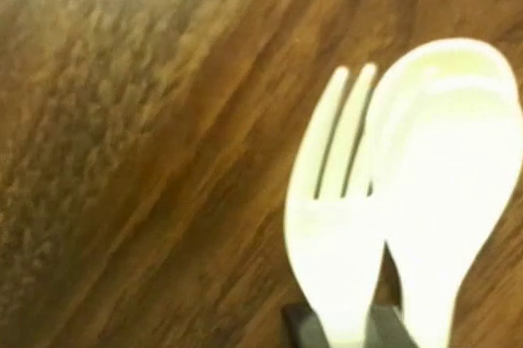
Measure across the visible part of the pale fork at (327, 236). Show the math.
Physical size ≈ 2.5 cm
Edges: (285, 239), (383, 234)
Size in pixels = √((383 − 285)² + (239 − 234)²) = 98 px
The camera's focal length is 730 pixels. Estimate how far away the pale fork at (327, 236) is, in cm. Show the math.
Distance = focal length × physical size / size in pixels = 730 × 2.5 / 98 = 18.6 cm
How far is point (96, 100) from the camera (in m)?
0.180
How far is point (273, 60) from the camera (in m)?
0.180
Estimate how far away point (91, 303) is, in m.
0.200
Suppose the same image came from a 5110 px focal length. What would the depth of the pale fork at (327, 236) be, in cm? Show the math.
Distance = focal length × physical size / size in pixels = 5110 × 2.5 / 98 = 130.4 cm
